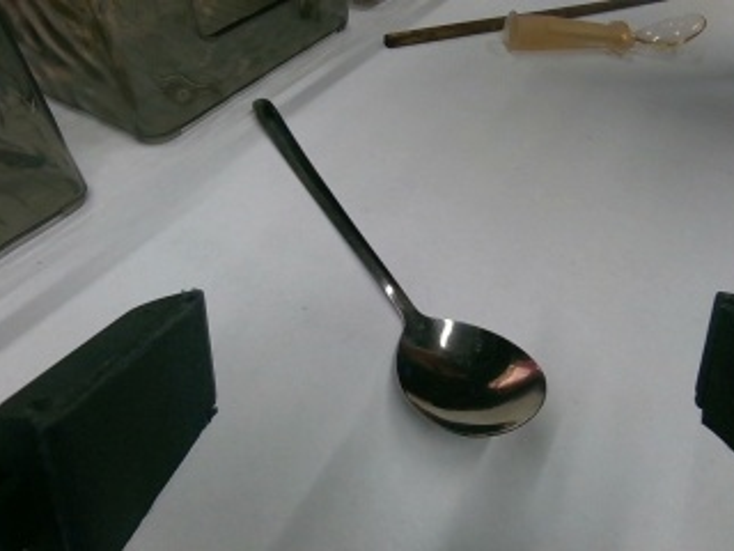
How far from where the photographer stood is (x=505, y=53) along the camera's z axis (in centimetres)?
28.7

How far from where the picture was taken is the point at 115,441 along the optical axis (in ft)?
0.210

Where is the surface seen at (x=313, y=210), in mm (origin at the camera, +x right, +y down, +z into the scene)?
(-20, -25, 196)

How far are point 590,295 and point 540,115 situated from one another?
0.115 meters

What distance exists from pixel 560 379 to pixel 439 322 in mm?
42

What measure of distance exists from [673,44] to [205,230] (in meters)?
0.317

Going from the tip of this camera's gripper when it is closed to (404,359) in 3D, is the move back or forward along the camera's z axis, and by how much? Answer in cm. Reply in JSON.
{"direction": "forward", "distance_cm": 3.6}

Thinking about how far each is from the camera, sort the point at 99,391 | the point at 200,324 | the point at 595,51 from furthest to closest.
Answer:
the point at 595,51, the point at 200,324, the point at 99,391

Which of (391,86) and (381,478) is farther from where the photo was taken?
(391,86)

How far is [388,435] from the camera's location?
140 mm

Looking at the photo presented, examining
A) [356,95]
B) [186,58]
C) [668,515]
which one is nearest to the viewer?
[668,515]

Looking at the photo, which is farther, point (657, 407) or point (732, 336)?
point (657, 407)

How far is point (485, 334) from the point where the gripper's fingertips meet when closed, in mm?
42

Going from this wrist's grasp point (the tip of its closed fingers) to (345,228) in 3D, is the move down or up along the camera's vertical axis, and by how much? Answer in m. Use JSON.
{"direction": "up", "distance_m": 0.025}

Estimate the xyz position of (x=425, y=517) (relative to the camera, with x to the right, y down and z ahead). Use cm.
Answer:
(1.5, 6.2, 12.6)

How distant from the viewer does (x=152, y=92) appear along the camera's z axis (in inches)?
7.94

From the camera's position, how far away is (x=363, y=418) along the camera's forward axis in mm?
143

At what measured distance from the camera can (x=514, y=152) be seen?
0.741 feet

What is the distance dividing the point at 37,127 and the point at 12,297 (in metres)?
0.054

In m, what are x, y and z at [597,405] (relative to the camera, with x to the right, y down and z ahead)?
(0.071, 0.040, 0.147)

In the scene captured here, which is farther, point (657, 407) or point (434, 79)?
point (434, 79)

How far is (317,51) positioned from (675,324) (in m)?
0.221

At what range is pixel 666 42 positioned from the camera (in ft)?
1.006

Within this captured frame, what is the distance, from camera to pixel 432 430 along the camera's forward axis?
0.463 ft

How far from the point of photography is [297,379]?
15.0 centimetres

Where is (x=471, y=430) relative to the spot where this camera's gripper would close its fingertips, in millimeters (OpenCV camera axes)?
(7, 31, 10)

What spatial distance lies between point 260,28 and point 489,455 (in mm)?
207
